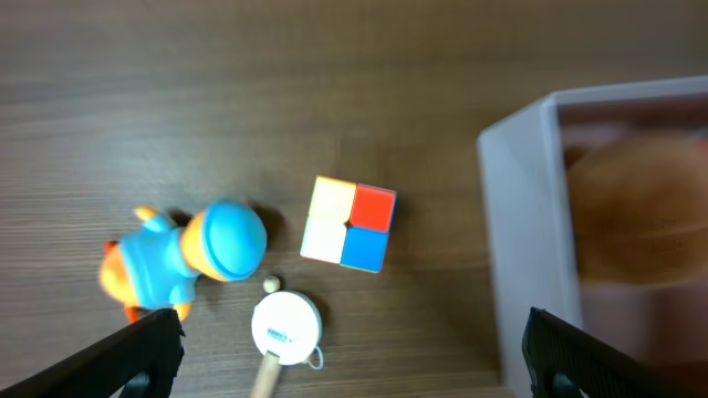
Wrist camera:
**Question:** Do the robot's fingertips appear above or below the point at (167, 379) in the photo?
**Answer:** above

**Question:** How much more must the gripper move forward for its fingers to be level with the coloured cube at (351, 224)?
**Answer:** ~4.7 inches

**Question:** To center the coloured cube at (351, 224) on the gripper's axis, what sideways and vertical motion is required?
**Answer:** left 0.1 inches, down 1.5 inches

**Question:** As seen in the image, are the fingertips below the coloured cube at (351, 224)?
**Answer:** yes

